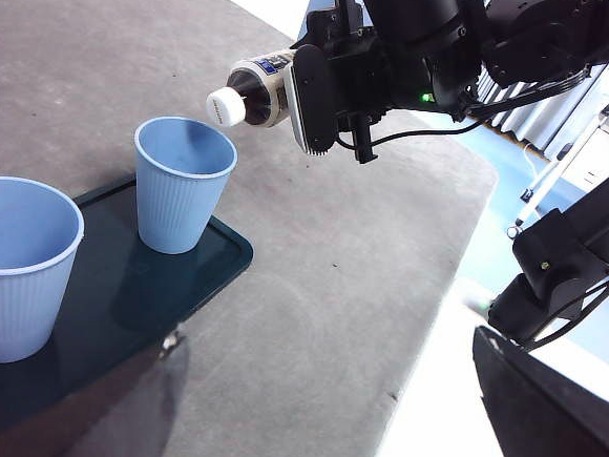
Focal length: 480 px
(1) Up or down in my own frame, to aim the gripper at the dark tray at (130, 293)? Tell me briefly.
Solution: Move the gripper down.
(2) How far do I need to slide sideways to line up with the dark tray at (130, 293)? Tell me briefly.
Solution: Estimate: 176 mm left.
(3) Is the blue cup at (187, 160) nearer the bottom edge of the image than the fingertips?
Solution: No.
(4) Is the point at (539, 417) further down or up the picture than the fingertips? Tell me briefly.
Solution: The point at (539, 417) is further down in the picture.
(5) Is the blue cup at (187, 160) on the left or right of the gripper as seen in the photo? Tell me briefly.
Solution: Hmm, left.
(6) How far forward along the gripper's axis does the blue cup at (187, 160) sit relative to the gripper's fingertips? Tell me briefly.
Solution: 357 mm forward.
